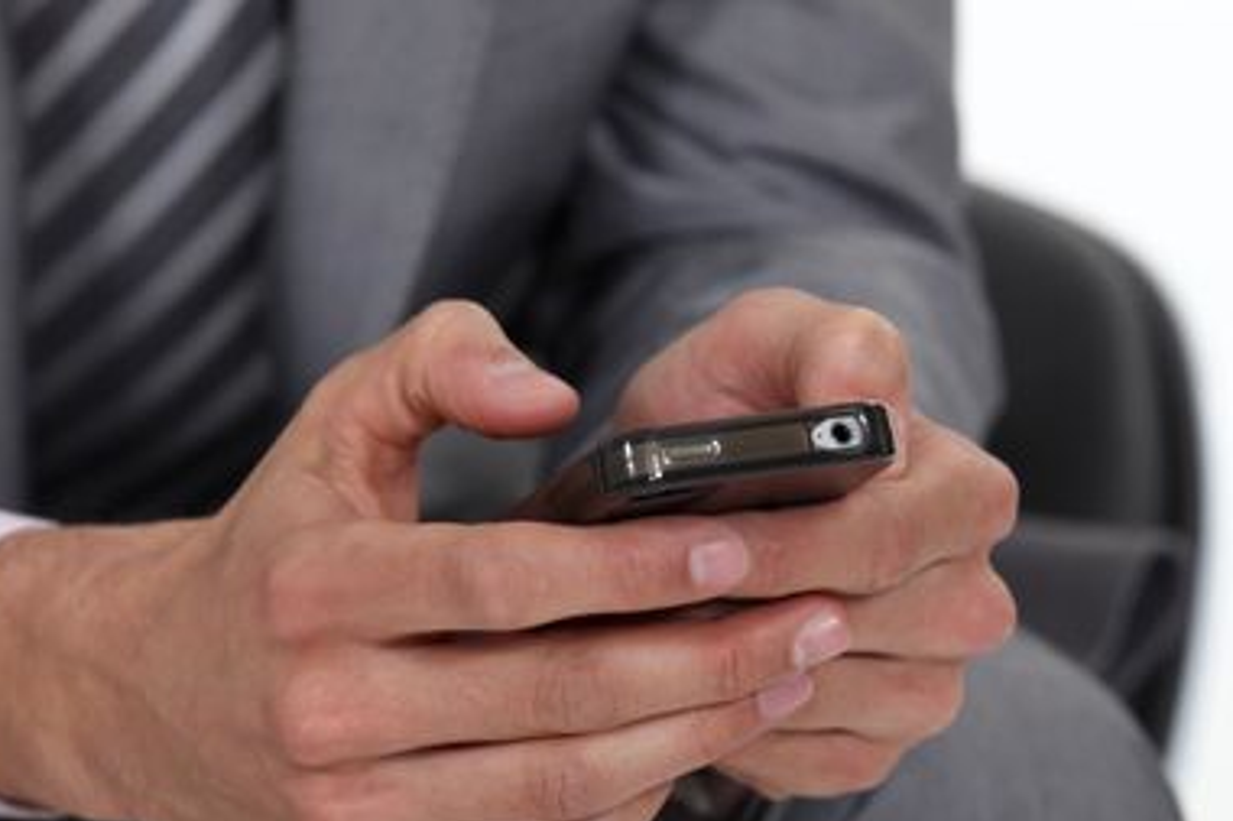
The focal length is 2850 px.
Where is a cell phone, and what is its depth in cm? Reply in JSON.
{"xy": [721, 465], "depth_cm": 49.4}
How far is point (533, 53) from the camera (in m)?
0.739
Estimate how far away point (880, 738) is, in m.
0.602
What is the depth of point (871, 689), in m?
0.584
